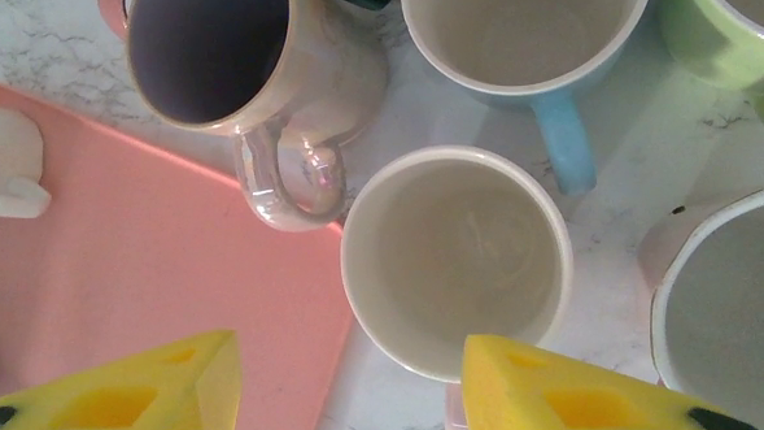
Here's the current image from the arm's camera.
I need to know whether the white mug at 457,250 is less than 10in from the hand's fingertips. Yes or no?
Yes
How far sideways must you move the gripper to be aligned with the handle at 558,116, in inches?
Right by 3in
How much does the wrist need to advance for the fingertips to be even with the handle at 558,116, in inches?
~4in
Up or down in my own frame, to aim at the handle at 558,116?
Up
